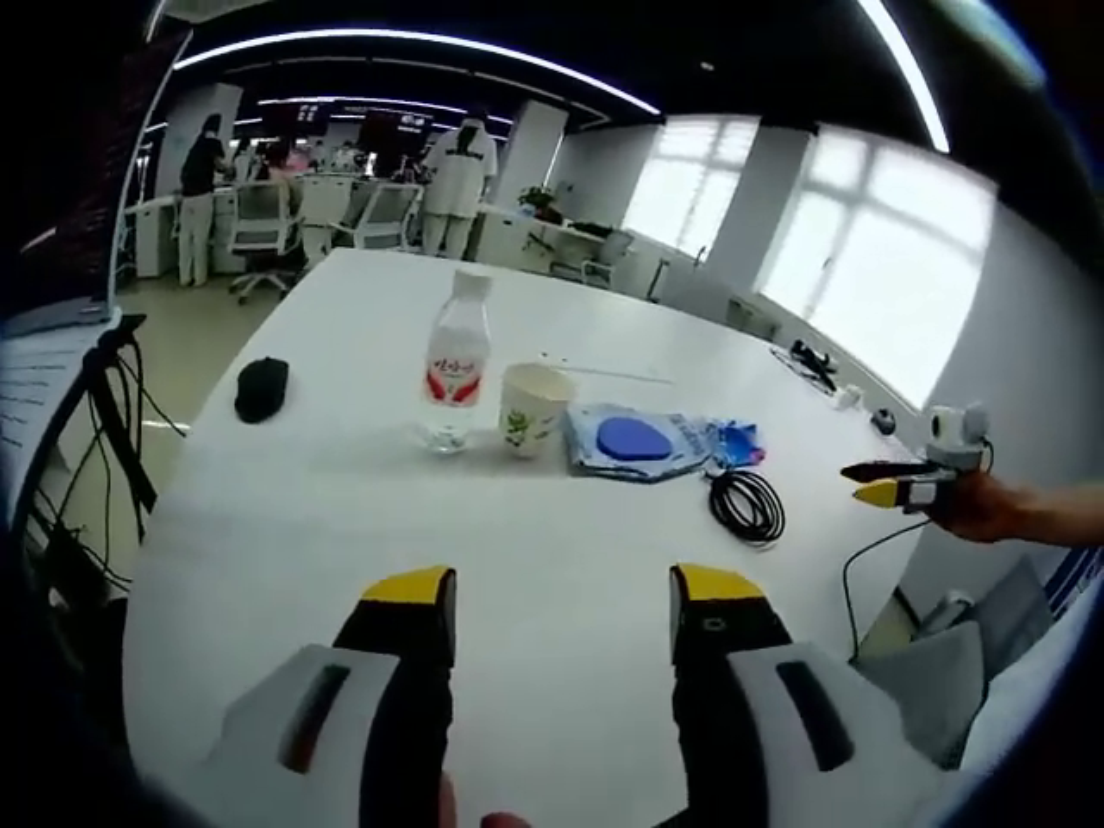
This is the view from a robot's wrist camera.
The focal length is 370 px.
Is it true that the black mouse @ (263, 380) is anywhere but the left half of the image? -> No
Seen from the reverse side of a transparent slide of this photo, which side of the paper cup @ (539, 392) is the black mouse on: left or right? -> Right
